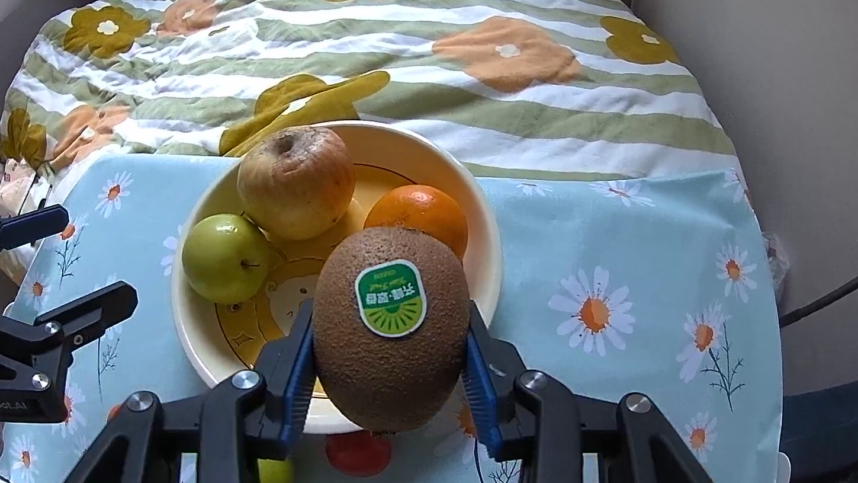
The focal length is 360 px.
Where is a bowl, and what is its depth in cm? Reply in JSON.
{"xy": [222, 337], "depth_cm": 20.1}
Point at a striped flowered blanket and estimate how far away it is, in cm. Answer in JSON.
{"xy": [527, 72], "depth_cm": 58.0}
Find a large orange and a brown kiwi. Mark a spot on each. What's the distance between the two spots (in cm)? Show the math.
Large orange: at (415, 206), depth ~ 18.9 cm
Brown kiwi: at (389, 383), depth ~ 8.9 cm
Offset in the image plane ~ 5.2 cm
Depth offset = 18.9 - 8.9 = 10.0 cm
Total distance = sqrt(offset in the image plane**2 + depth offset**2) = sqrt(5.2**2 + 10.0**2) = 11.3 cm
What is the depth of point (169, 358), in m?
0.207
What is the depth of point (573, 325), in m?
0.196
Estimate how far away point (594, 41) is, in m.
0.648
